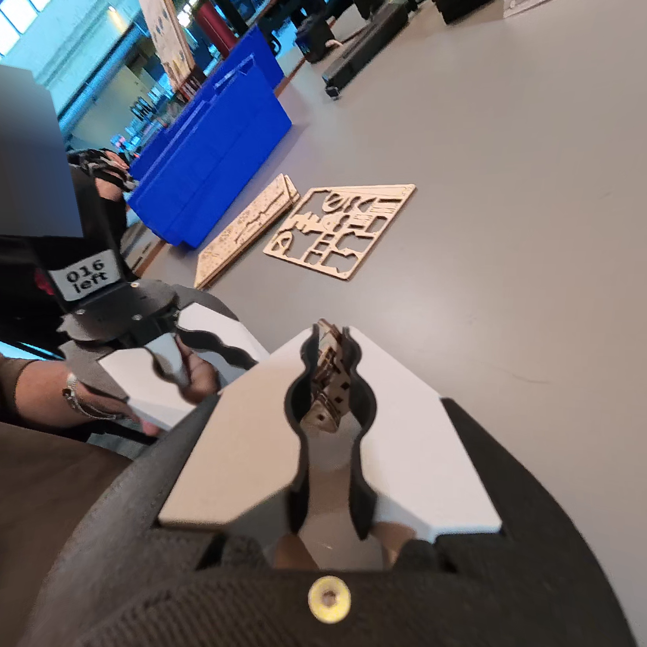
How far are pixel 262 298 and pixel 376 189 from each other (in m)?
0.143

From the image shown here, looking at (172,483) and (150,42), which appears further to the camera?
(150,42)

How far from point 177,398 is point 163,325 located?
3.03 inches

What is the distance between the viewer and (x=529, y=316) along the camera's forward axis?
158 millimetres

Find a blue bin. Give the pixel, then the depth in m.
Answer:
(209, 173), 0.568 m

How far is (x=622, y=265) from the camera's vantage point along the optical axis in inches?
5.69

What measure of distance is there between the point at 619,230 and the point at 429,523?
16.4 cm

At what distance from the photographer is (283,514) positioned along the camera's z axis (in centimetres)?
6.7

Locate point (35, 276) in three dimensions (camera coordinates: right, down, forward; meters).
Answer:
(-0.756, -0.113, 0.952)

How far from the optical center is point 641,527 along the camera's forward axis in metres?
0.095

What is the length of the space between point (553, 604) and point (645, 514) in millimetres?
81

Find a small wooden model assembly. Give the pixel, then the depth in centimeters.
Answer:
(328, 377), 15.2 centimeters

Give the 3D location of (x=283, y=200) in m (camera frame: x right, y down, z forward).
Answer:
(-0.045, -0.137, 0.418)

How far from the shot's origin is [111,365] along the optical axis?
208mm

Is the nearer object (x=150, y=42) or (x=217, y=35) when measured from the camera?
(x=217, y=35)

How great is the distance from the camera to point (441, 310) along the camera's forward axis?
192 mm

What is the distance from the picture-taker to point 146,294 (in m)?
0.256

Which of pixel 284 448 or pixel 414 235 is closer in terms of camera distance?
pixel 284 448

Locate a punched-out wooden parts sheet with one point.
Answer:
(339,232)

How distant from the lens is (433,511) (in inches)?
2.44
